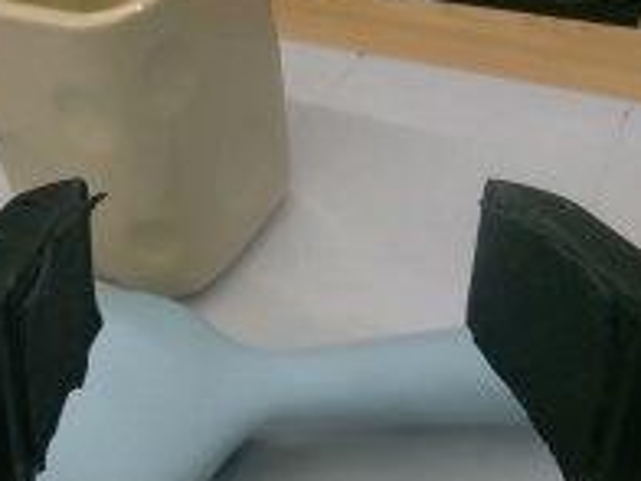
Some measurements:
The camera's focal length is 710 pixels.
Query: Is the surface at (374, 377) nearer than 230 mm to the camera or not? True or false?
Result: True.
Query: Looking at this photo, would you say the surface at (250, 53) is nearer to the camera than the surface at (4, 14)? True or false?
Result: False.
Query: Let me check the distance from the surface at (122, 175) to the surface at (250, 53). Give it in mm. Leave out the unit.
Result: 55
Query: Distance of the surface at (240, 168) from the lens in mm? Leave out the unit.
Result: 226
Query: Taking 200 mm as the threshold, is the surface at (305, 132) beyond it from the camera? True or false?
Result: True.
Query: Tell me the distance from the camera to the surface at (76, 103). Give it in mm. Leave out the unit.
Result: 179
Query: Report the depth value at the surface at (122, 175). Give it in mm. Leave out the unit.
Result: 192
